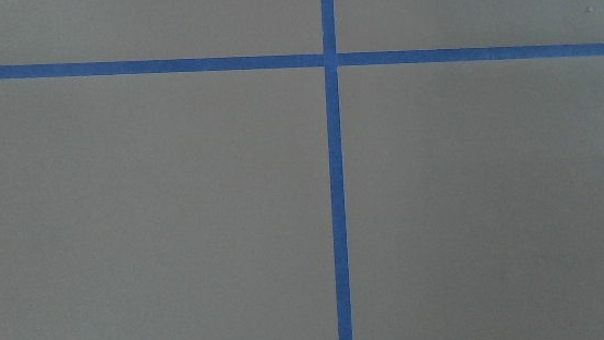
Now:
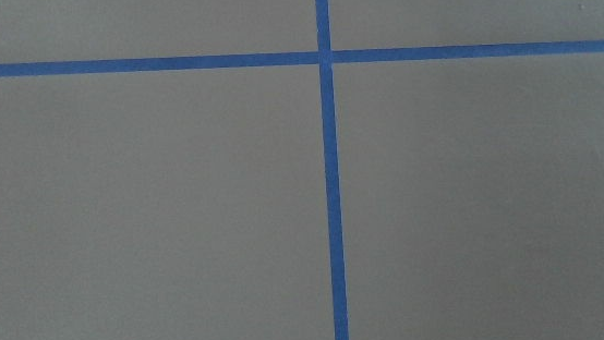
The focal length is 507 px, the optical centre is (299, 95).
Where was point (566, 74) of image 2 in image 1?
[573, 78]
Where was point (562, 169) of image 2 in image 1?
[568, 173]
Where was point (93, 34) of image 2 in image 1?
[96, 36]
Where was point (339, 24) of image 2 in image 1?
[345, 26]
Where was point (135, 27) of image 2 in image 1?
[139, 29]
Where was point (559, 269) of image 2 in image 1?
[565, 274]
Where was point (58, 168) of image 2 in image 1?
[61, 171]
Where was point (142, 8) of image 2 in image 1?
[146, 9]
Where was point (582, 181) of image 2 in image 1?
[589, 186]
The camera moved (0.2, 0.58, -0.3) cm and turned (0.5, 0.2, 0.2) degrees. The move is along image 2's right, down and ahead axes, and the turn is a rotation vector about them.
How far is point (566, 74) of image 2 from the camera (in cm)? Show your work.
Same point in image 1: (573, 78)
Lens distortion: small
Corrected for the turn = (573, 78) rotated by (-0.5, -0.2, -0.2) degrees = (571, 82)
Parallax in y = 82 - 74 = 8 px, too small to triangulate
Estimated depth ≈ 38.6 cm
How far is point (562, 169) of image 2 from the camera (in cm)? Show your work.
Same point in image 1: (568, 173)
Lens distortion: small
Corrected for the turn = (568, 173) rotated by (-0.5, -0.2, -0.2) degrees = (566, 176)
Parallax in y = 176 - 169 = 7 px, too small to triangulate
Estimated depth ≈ 37.8 cm
